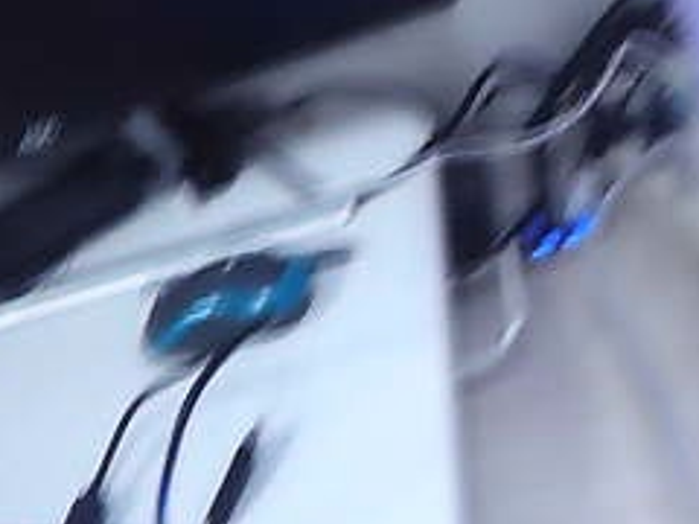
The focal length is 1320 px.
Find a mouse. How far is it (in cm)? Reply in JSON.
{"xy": [234, 295], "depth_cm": 67.5}
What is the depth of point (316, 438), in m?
0.594
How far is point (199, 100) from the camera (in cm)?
89.1
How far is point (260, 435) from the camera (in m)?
0.612
